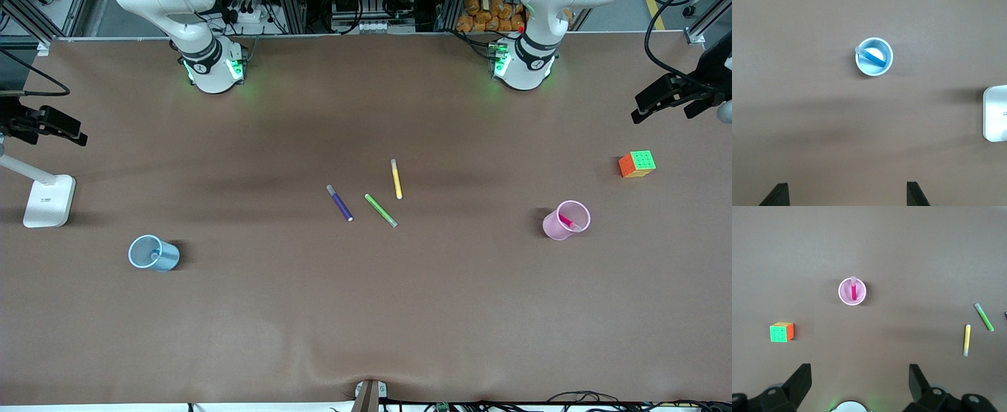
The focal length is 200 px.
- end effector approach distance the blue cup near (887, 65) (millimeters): 344
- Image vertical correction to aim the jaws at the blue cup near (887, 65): up
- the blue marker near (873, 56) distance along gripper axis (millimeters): 384
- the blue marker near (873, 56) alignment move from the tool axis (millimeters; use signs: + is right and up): (46, 164)
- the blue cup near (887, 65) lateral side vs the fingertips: right
